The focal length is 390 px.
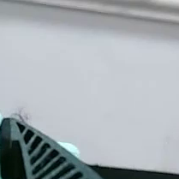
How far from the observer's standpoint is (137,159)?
0.510 meters

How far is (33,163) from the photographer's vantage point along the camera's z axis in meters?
0.109

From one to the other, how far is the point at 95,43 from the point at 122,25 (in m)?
0.031

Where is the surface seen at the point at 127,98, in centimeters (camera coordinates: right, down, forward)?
(4.1, 0.9, 43.9)

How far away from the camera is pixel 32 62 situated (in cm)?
38.7

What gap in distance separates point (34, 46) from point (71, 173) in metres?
0.283

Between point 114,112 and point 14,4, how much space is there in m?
0.177

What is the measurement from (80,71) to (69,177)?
1.001 feet

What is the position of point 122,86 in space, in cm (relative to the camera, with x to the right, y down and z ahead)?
(3.5, -0.3, 42.7)

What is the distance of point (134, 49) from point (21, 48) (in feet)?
0.366

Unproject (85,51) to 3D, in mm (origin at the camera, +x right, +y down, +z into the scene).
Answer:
(-3, -37, 389)

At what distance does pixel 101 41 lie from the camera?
0.384m

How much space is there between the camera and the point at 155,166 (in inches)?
20.48

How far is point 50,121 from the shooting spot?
1.458 ft

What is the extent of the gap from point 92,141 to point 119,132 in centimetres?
3.4

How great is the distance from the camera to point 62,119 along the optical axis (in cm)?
44.6

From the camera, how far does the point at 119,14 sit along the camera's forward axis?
355 mm

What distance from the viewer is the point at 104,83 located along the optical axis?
1.376 ft
